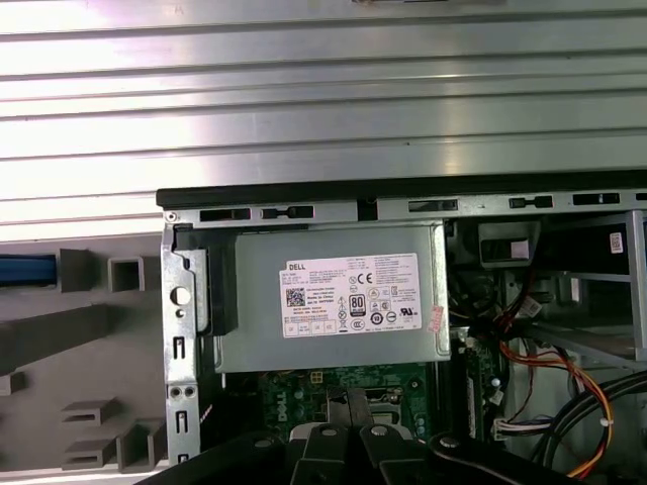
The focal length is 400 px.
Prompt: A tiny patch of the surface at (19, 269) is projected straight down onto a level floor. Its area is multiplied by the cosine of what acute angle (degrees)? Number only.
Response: 89

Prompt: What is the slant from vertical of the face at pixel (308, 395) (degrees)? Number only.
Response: 86

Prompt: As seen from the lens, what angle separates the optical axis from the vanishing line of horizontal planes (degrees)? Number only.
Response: 86

